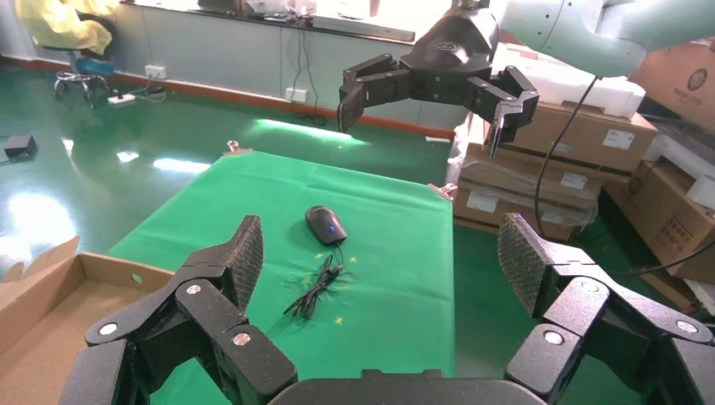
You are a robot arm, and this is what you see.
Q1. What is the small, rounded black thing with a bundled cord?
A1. Mouse

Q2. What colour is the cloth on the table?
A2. The cloth is green.

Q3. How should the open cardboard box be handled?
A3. Hold it gently by its sides so the thin cardboard doesn't crush or bend.

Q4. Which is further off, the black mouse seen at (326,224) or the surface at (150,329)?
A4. The black mouse seen at (326,224).

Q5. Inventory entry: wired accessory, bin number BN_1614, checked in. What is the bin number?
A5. It's BN_1614.

